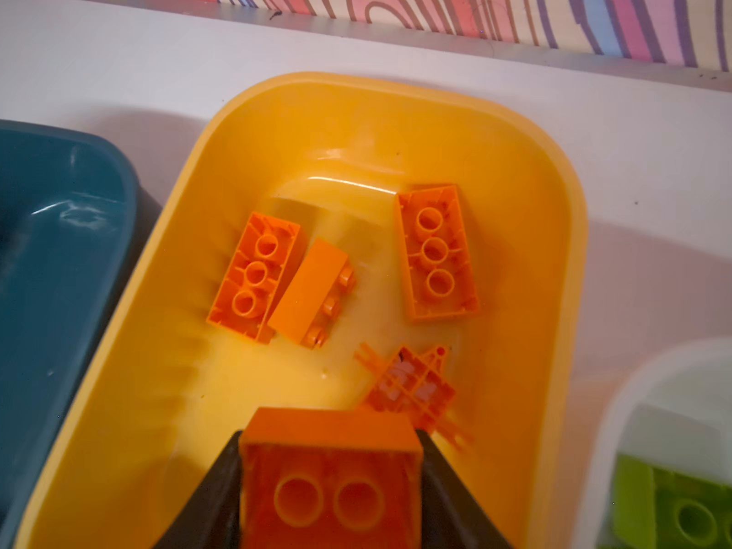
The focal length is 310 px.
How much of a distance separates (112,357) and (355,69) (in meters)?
0.228

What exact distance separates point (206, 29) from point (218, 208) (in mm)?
200

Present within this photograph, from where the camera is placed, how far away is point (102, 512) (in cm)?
11.9

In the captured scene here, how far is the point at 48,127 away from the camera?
0.459ft

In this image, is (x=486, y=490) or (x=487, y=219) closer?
(x=486, y=490)

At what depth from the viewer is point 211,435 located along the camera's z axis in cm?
15.9

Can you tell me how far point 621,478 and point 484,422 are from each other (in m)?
0.061

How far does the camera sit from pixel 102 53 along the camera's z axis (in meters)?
0.244

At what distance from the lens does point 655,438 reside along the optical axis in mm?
155

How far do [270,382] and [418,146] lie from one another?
0.467 ft

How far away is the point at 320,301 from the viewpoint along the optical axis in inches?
5.73

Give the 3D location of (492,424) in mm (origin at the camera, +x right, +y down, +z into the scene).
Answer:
(50, 57, 135)

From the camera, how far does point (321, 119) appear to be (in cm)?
15.7

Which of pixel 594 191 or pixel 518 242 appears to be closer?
pixel 518 242

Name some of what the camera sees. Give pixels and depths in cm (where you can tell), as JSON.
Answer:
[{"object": "held brick", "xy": [327, 494]}, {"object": "orange bricks", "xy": [256, 275], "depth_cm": 16.2}]

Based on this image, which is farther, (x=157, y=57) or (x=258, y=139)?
(x=157, y=57)

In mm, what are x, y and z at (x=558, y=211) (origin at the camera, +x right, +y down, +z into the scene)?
(71, -22, 128)

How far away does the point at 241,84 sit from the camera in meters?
0.226
